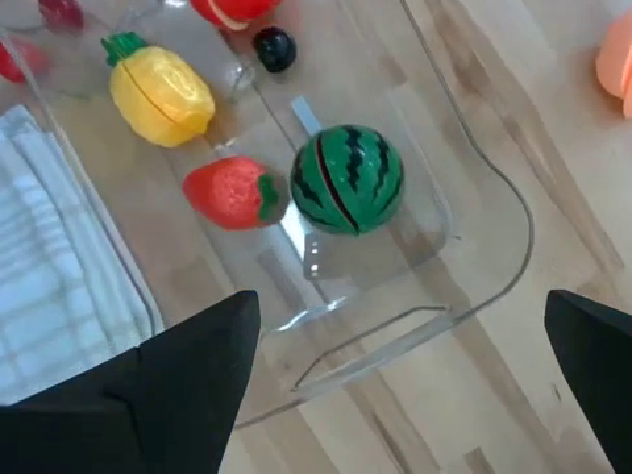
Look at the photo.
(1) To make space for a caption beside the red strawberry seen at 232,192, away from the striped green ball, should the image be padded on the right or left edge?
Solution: left
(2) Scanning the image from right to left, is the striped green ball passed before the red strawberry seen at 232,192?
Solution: yes
